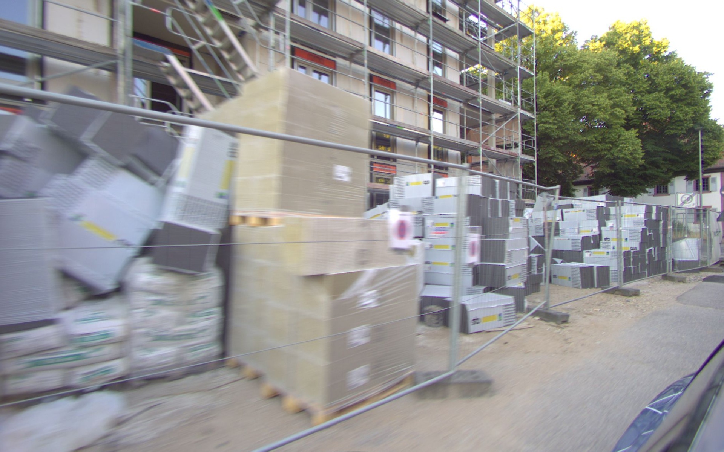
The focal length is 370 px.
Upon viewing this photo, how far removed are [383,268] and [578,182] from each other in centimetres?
4870

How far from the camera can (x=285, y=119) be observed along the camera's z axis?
3417 mm

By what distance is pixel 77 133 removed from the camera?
406 centimetres

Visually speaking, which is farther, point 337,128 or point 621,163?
point 621,163

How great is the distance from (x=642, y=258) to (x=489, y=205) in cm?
427

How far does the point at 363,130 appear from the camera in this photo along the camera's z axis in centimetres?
419

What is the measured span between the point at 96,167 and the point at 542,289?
8.59m

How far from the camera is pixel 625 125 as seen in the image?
30536mm

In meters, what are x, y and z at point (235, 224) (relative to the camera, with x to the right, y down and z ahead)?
(-1.30, 0.03, 4.02)

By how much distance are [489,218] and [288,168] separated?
482 cm

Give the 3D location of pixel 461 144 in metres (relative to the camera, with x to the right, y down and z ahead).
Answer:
(4.09, -2.94, 14.71)

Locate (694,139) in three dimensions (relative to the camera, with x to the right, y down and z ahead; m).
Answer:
(28.59, -6.76, 31.77)

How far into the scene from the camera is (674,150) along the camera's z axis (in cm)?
3360

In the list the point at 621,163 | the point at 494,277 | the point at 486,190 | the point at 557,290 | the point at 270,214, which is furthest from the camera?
the point at 621,163

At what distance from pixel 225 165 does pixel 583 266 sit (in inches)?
339

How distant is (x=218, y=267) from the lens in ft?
13.6

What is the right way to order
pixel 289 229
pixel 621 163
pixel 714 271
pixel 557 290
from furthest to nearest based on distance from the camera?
pixel 621 163
pixel 714 271
pixel 557 290
pixel 289 229

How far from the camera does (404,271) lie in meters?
5.65

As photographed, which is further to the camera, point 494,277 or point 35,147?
point 494,277

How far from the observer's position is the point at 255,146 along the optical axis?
12.4 feet

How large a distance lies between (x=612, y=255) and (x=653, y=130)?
29.6m

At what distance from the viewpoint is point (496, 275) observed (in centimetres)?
657

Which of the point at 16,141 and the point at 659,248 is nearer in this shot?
the point at 16,141
